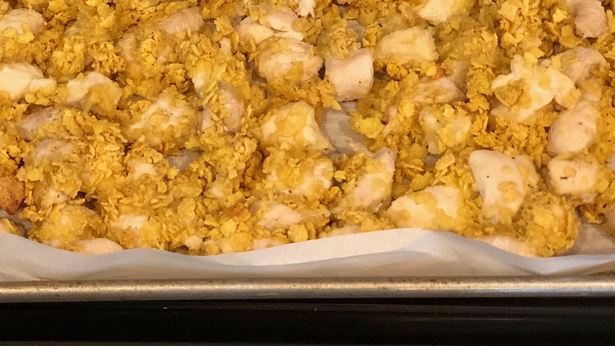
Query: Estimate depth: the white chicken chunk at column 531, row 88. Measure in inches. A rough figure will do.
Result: About 24 inches.
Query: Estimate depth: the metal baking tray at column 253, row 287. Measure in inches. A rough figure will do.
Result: About 22 inches.
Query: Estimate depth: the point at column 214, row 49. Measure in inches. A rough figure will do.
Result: About 25 inches.
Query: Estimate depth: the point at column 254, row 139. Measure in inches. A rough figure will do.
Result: About 24 inches.
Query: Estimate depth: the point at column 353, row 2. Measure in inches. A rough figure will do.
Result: About 26 inches.
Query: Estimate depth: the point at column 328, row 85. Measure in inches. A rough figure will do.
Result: About 25 inches.
